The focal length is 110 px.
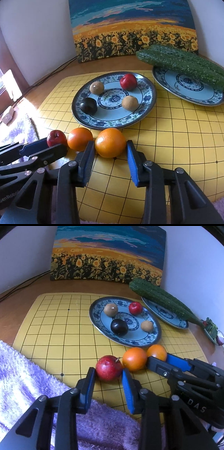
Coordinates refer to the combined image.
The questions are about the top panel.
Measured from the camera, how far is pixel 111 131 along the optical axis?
11.1cm

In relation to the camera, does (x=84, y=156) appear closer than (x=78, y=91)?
Yes

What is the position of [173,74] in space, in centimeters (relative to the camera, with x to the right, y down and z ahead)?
(13.8, -8.5, 20.1)

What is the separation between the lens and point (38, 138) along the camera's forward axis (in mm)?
162

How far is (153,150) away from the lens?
116mm

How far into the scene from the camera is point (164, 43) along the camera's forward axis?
0.289m

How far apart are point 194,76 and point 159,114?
4.32 inches

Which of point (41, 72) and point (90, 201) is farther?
point (41, 72)

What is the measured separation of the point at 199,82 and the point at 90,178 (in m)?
0.270

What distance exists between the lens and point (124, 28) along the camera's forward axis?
11.57 inches

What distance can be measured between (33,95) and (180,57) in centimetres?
48.5

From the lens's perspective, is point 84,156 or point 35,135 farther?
point 35,135

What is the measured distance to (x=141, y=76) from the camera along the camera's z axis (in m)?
0.197

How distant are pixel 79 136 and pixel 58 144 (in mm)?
31

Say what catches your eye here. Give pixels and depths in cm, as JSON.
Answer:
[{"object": "apple", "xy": [56, 137], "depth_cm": 12.6}]

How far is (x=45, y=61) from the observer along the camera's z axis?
40.0cm

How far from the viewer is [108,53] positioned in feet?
1.170

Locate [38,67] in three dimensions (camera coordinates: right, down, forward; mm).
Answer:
(-359, -224, 399)
